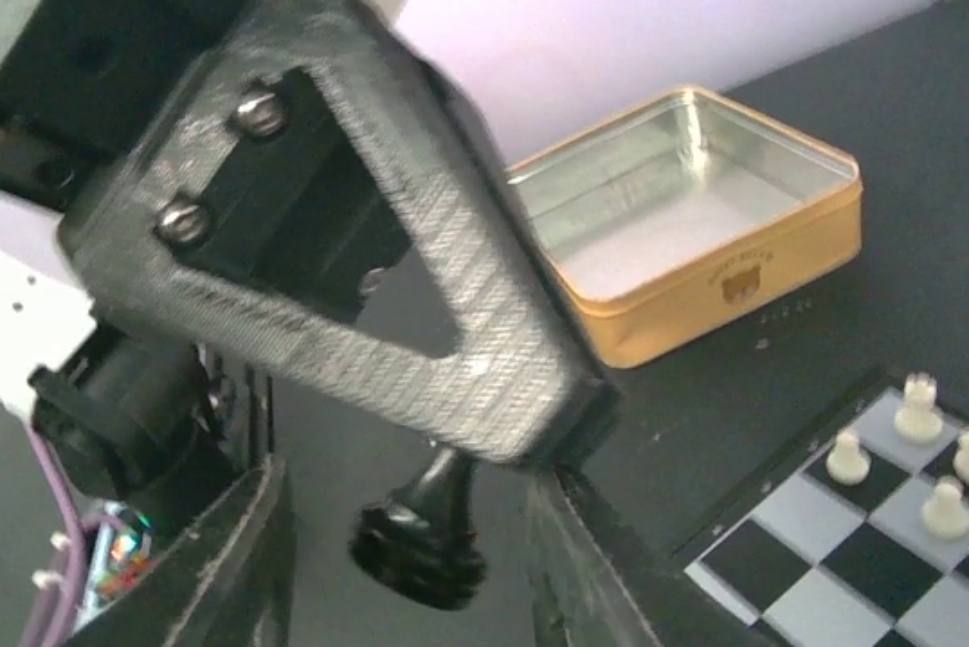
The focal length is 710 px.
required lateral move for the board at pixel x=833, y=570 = right
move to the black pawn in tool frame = right: 0.0 cm, down: 0.1 cm, back: 0.6 cm
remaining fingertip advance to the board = 13.2 cm
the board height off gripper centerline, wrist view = down: 16.7 cm
